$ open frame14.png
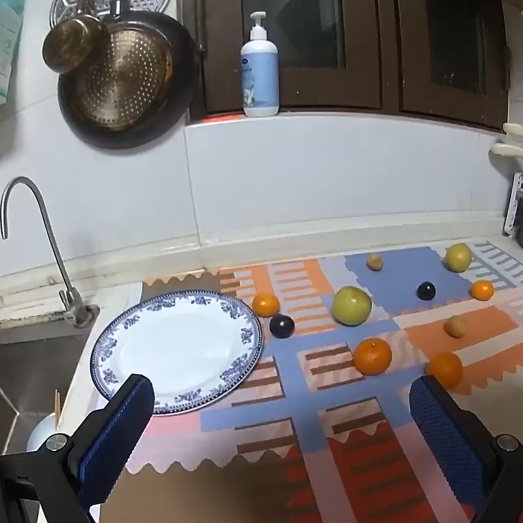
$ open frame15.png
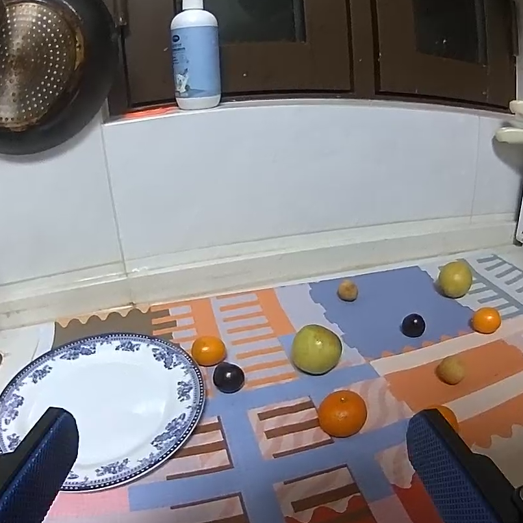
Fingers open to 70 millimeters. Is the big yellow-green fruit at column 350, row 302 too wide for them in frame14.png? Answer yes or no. No
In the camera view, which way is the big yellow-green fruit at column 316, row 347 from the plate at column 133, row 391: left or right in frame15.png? right
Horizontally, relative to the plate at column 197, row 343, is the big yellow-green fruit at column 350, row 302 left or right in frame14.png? right
